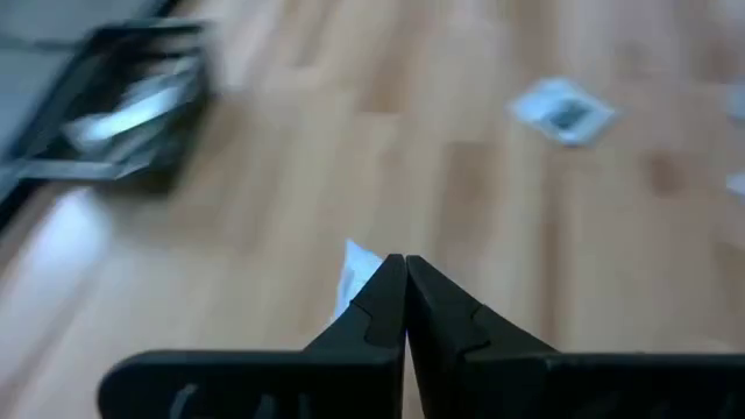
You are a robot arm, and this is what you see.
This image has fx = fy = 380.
the small white packet at (557,108) width (real):
6.3 centimeters
